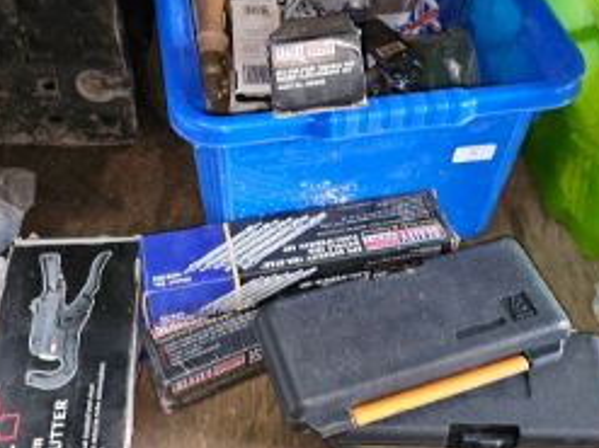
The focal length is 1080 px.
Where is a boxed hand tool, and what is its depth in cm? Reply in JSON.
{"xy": [59, 391], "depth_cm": 84.4}
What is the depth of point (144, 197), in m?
1.047
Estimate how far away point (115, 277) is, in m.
0.915
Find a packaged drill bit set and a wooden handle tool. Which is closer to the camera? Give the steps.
Packaged drill bit set: pixel (260, 272), depth ≈ 88.1 cm
Wooden handle tool: pixel (212, 30), depth ≈ 99.0 cm
Compare the depths: 88.1 < 99.0
Answer: packaged drill bit set
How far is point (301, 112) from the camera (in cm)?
81.2
